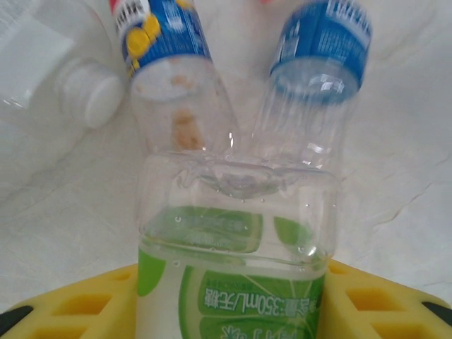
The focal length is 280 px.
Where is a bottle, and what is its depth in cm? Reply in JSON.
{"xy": [181, 105], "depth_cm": 16.2}
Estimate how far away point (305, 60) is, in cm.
17.3
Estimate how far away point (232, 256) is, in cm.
6.2
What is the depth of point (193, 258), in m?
0.062
